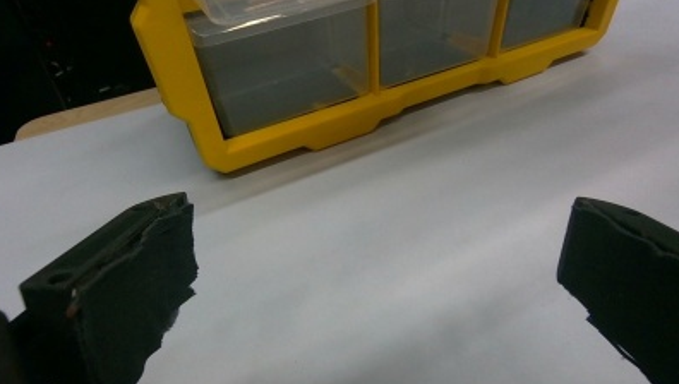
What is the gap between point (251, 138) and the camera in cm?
25.6

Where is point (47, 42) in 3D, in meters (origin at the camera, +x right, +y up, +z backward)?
(-1.025, 0.527, -1.305)

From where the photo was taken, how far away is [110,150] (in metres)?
0.305

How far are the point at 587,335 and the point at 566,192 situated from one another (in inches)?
3.82

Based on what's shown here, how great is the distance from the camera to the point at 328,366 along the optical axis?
0.526 feet

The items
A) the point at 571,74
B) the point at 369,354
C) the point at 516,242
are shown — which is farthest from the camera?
the point at 571,74

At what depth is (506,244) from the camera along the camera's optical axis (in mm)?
202

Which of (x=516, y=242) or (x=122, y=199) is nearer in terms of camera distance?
(x=516, y=242)

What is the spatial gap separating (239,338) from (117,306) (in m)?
0.120

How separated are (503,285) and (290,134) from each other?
0.164 metres

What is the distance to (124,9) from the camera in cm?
148.7

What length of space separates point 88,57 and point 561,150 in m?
1.796

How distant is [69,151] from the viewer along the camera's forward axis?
1.013ft

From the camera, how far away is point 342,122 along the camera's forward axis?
0.276 m

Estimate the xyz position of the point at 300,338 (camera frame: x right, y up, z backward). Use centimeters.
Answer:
(-1.8, -6.8, -17.1)

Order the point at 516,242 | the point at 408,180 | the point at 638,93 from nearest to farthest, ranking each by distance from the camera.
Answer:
the point at 516,242 < the point at 408,180 < the point at 638,93

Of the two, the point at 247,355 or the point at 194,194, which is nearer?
the point at 247,355

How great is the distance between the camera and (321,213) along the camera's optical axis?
0.759 ft

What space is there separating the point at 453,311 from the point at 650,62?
346 millimetres

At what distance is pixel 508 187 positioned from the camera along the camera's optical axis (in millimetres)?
236

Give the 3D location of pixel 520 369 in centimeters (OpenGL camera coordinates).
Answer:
(7.5, -7.4, -15.2)

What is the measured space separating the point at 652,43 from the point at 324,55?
358mm
